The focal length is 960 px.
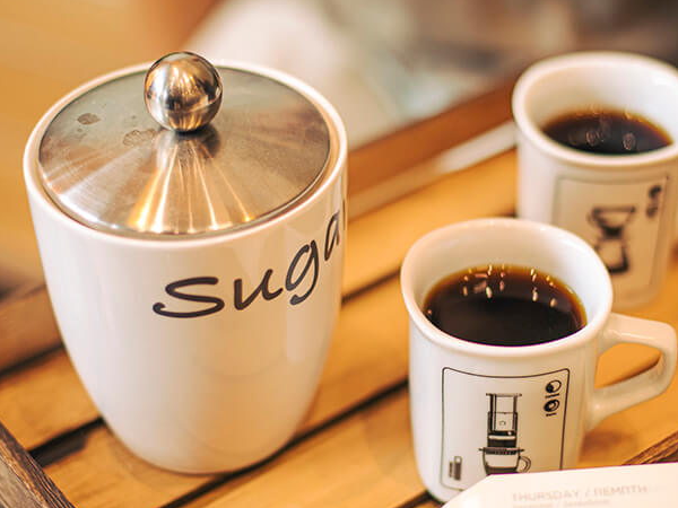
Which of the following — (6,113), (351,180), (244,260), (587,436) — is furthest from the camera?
(6,113)

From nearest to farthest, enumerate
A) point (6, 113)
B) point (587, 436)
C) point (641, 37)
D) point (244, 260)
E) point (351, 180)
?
point (244, 260) < point (587, 436) < point (351, 180) < point (641, 37) < point (6, 113)

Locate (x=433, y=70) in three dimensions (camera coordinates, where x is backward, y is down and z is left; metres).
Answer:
(-1.02, -0.20, -0.10)

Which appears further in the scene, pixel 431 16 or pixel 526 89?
pixel 431 16

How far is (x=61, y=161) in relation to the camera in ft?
1.39

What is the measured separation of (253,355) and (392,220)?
0.83ft

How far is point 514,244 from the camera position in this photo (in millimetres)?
496

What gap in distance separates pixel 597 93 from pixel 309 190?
282 millimetres

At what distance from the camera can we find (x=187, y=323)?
1.38 feet

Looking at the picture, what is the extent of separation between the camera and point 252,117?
0.44 metres

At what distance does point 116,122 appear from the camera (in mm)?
436

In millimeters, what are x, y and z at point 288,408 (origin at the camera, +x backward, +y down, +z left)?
(-499, 80, 26)

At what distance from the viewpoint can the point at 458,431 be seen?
45 cm

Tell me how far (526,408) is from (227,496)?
17 cm

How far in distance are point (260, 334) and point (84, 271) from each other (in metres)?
0.08

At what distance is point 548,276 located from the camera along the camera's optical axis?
1.62 ft

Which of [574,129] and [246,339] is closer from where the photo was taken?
[246,339]

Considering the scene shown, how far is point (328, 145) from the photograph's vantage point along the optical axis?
1.44ft

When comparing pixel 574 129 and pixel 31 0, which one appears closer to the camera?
pixel 574 129

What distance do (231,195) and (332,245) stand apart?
0.22 feet

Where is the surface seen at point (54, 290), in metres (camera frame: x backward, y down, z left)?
(-0.46, 0.02, 0.13)

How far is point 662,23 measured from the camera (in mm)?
944

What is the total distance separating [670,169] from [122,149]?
0.98ft
